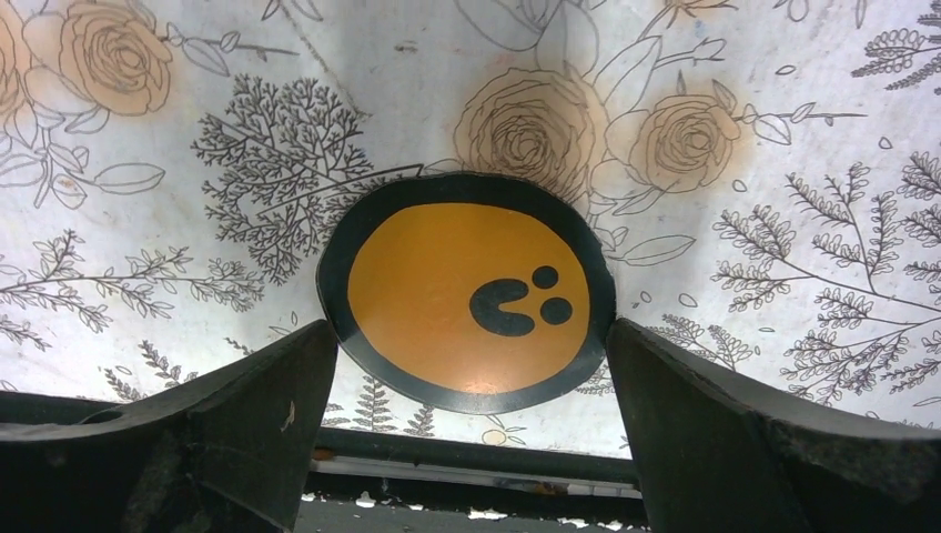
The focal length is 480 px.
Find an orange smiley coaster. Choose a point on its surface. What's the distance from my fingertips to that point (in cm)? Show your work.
Where the fingertips would meet: pixel (472, 331), depth: about 14.9 cm
Orange smiley coaster: pixel (465, 283), depth: about 14.3 cm
Ahead = object depth - fingertip depth = 14.3 - 14.9 = -0.6 cm
Right of the fingertips: about -0.2 cm
Down from the fingertips: about -1.5 cm
Total distance = sqrt(ahead^2 + right^2 + down^2) = sqrt((-0.6)^2 + (-0.2)^2 + (-1.5)^2) = 1.6 cm
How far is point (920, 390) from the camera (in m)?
0.161
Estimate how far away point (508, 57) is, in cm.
11.7
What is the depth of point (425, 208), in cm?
13.3
